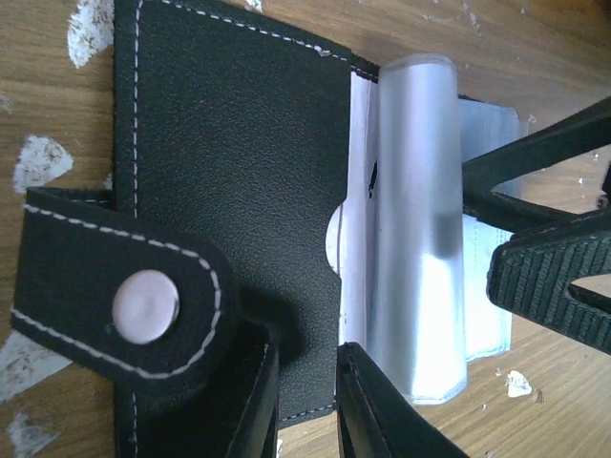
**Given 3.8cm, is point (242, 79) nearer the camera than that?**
no

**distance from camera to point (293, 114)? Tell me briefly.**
I'd say 9.4cm.

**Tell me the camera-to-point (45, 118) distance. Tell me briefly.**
Approximately 7.0cm.

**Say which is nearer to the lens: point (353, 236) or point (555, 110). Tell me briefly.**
Point (353, 236) is closer.

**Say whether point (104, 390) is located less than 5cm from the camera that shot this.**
no

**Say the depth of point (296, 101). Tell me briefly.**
Maybe 9.4cm.

